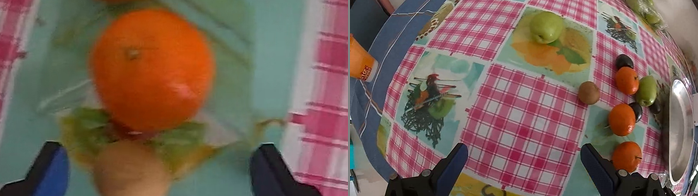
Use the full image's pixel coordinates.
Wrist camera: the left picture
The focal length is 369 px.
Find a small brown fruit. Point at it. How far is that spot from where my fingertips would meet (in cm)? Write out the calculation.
Where the fingertips would meet: pixel (158, 153), depth ≈ 12.9 cm
Small brown fruit: pixel (131, 184), depth ≈ 11.0 cm
Forward = object depth − fingertip depth = 11.0 − 12.9 = -1.9 cm
Right of the fingertips ≈ -0.9 cm
Down from the fingertips ≈ 0.5 cm
Distance = √(forward² + right² + down²) = √((-1.9)² + (-0.9)² + 0.5²) = 2.2 cm
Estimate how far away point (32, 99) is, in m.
0.149
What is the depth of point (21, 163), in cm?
14.3
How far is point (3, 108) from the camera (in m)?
0.151
